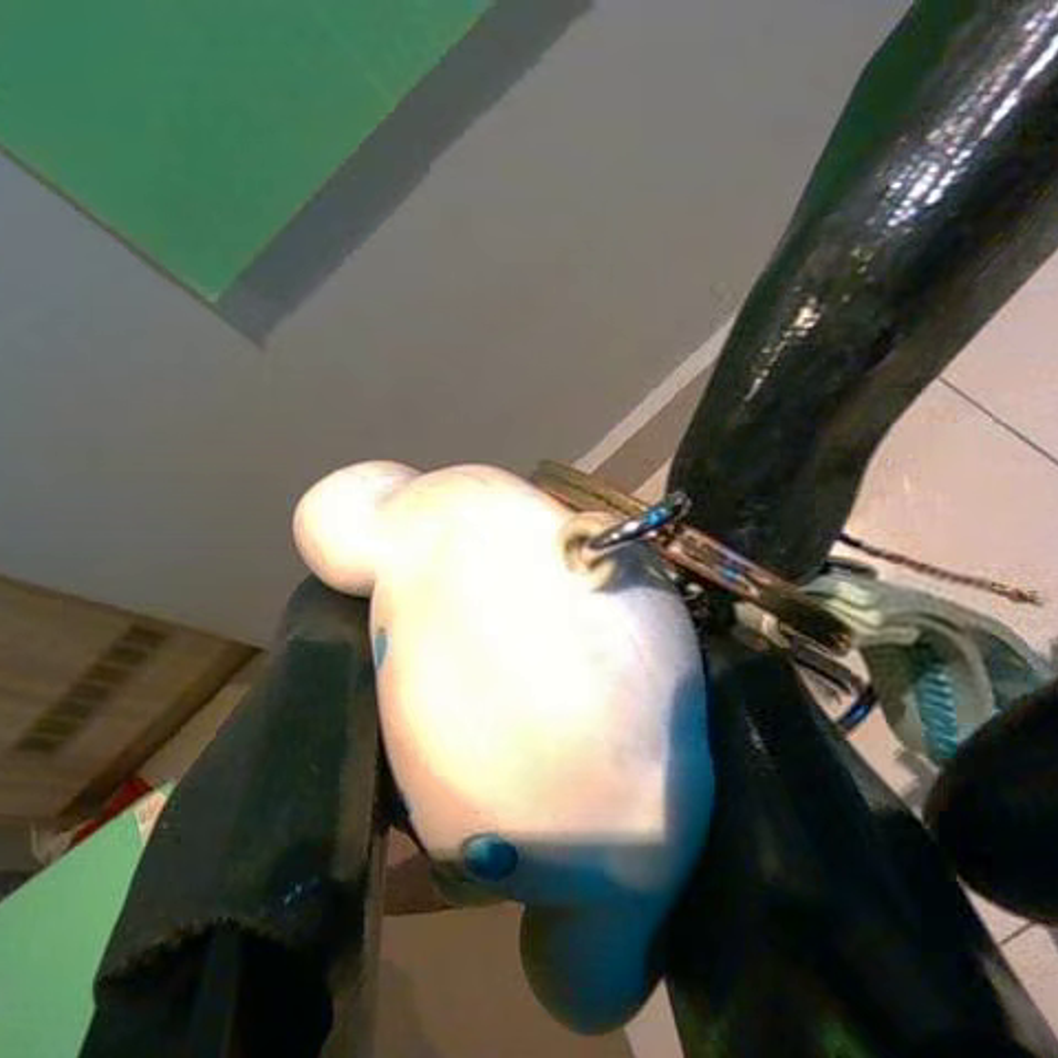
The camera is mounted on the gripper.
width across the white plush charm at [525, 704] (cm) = 2.5
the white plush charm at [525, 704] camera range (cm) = 6.3
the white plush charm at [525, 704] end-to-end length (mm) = 42
